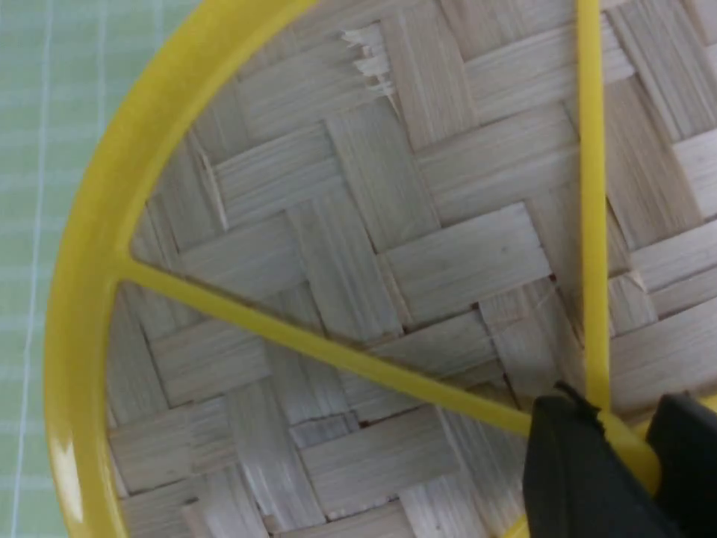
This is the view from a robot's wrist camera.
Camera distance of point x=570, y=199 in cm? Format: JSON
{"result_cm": 12.8}
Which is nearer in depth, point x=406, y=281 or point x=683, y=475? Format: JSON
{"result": "point x=683, y=475"}
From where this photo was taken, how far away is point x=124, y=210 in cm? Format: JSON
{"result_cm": 13.6}
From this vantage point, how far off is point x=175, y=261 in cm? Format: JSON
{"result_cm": 13.5}
